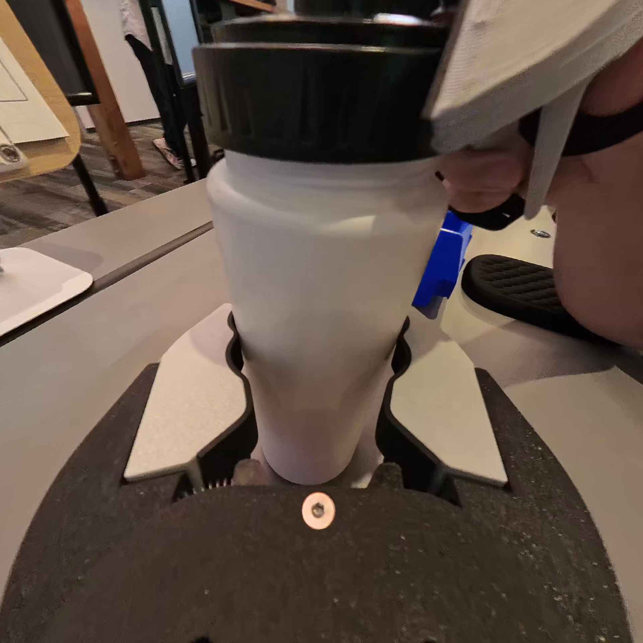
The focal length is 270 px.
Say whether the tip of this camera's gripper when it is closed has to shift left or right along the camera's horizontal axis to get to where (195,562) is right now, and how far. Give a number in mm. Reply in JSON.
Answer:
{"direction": "left", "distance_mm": 19}

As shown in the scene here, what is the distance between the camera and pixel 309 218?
58 millimetres

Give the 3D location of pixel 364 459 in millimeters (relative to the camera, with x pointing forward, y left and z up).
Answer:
(199, -32, -102)

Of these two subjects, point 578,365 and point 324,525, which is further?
point 578,365

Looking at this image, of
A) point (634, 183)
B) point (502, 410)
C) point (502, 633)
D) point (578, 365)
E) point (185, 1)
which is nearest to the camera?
point (502, 633)

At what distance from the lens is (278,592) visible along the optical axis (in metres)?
0.040

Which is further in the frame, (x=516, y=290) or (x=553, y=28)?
(x=516, y=290)

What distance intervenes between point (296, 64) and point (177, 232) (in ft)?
1.479

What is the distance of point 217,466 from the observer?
6.6 cm

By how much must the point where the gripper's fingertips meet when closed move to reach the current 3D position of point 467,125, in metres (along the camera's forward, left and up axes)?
(-0.102, -0.024, 0.023)

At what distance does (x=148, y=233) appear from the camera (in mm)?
415

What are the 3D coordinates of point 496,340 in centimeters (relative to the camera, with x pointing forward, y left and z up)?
(30.1, -19.5, -2.1)

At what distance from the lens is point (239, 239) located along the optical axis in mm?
68

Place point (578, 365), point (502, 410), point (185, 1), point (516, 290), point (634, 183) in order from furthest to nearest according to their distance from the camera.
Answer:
1. point (185, 1)
2. point (516, 290)
3. point (578, 365)
4. point (634, 183)
5. point (502, 410)

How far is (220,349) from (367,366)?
53 millimetres

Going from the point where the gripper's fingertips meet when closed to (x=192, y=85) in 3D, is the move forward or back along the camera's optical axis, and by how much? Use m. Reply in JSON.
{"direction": "forward", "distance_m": 0.568}

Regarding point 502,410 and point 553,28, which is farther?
point 502,410

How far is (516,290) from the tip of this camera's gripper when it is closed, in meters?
0.319

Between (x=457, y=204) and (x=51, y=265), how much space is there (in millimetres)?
452

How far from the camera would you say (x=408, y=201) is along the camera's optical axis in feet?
0.202

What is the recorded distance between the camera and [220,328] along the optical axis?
10.5 cm

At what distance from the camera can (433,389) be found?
80mm

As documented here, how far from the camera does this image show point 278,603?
0.129 feet

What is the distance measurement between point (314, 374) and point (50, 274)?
39.8cm

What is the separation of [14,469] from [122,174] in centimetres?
315.7

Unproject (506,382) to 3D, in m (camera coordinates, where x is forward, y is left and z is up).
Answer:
(0.259, -0.178, -0.059)

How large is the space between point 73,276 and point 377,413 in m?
0.380
